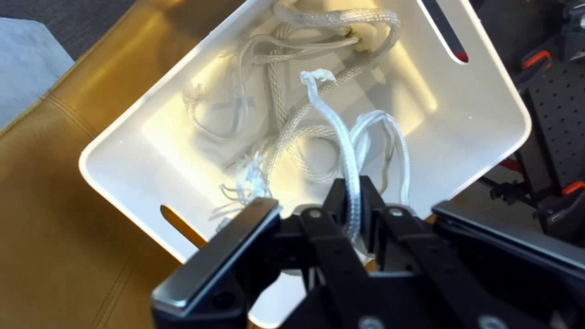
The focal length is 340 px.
The point at (152,193) has a depth from the camera of 406 millimetres.
Seen from the camera, the point at (448,155) lies at a depth of 420 millimetres.
The point at (265,261) lies at roughly 100 millimetres from the camera.
In this image, the depth of the point at (137,50) is roughly 420 millimetres.
The estimated distance from the point at (152,193) to the point at (431,278) is 376 millimetres.
Between the point at (426,197) and the point at (431,278), the one that lies farther from the camera is the point at (426,197).
